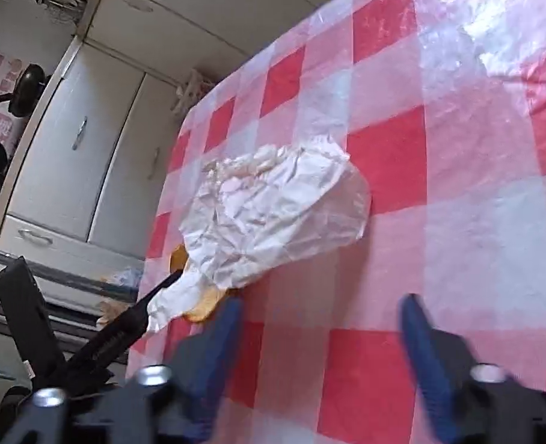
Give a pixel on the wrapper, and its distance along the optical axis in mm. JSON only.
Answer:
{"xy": [273, 211], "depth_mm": 197}

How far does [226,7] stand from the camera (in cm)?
110.8

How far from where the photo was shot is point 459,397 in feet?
0.226

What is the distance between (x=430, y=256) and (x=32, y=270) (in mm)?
941

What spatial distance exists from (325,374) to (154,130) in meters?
1.455

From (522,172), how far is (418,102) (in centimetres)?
7.4

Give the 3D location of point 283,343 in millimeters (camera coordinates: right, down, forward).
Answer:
(5, 70, 205)

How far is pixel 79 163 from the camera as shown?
1.248m

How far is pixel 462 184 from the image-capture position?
0.468 feet

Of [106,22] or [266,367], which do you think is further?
[106,22]

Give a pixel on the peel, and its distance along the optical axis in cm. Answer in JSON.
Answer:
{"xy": [201, 310], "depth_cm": 19.7}

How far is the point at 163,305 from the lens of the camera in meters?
0.205

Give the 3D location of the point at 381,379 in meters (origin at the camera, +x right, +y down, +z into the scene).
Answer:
(0.046, 0.070, 0.147)

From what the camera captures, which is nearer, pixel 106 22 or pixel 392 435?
pixel 392 435

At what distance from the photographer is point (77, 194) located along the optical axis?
4.032ft

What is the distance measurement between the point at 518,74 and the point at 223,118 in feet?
1.002

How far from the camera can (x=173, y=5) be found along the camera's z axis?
111.0 centimetres

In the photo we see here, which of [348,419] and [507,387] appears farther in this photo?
[348,419]

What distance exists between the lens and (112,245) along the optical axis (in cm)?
128.3
